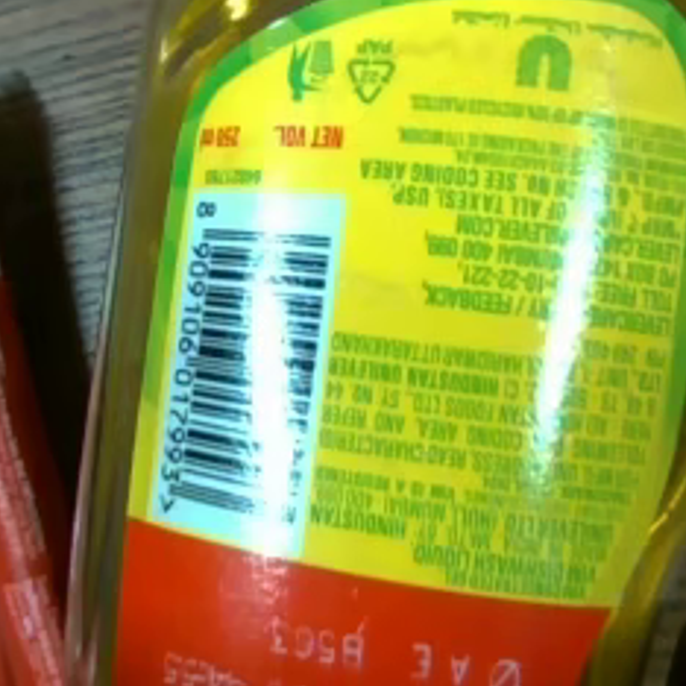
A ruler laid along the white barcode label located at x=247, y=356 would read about 0.03 m.
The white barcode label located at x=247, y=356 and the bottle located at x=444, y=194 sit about 0.02 m from each other.
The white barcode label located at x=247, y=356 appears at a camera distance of 0.09 m.
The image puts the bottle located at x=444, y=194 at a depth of 0.08 m.
